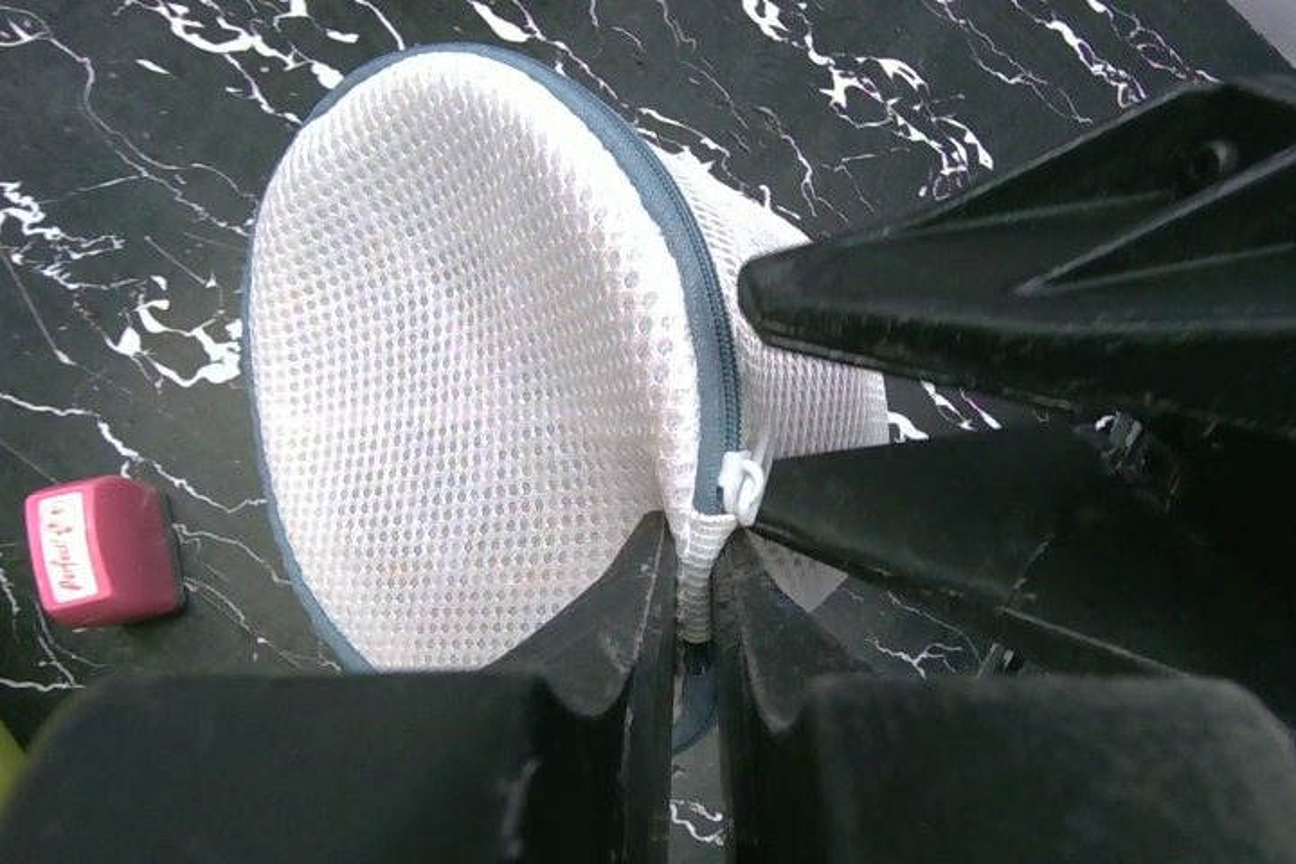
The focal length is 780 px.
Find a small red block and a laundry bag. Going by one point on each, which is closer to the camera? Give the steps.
Small red block: pixel (103, 549), depth: about 21.3 cm
Laundry bag: pixel (479, 342), depth: about 17.2 cm
Comparison: 17.2 < 21.3
Closer: laundry bag
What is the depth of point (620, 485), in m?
0.153
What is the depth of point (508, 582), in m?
0.175
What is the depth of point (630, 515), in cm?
15.3
